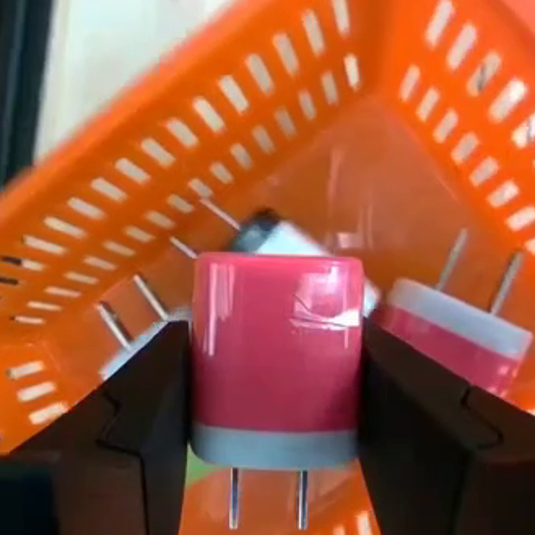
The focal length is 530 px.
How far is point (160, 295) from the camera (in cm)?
15.7
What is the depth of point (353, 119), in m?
0.146
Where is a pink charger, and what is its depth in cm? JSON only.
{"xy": [280, 304], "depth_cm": 8.4}
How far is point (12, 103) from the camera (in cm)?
17.2
